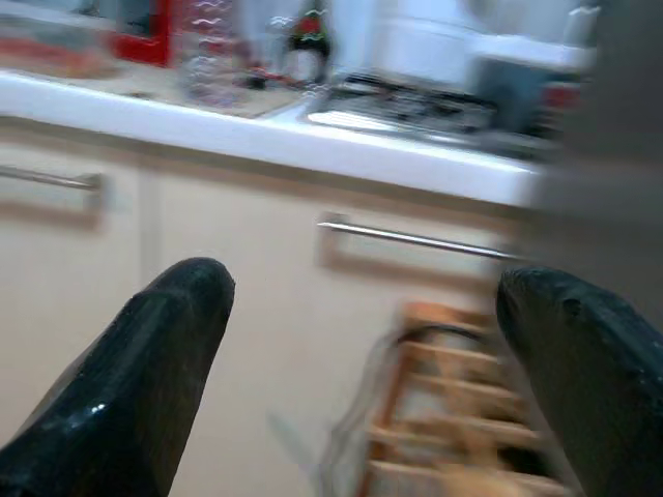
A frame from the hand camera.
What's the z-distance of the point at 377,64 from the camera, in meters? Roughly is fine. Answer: 0.75 meters, roughly.
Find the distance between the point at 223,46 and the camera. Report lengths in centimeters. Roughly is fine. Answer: Roughly 41 centimeters.
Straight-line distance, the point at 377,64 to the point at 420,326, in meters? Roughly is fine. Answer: They're about 0.50 meters apart.
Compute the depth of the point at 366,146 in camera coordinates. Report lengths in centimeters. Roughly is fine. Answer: It's about 41 centimeters away.
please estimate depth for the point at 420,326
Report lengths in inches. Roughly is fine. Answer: Depth: 18 inches.
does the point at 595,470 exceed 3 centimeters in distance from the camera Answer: Yes.
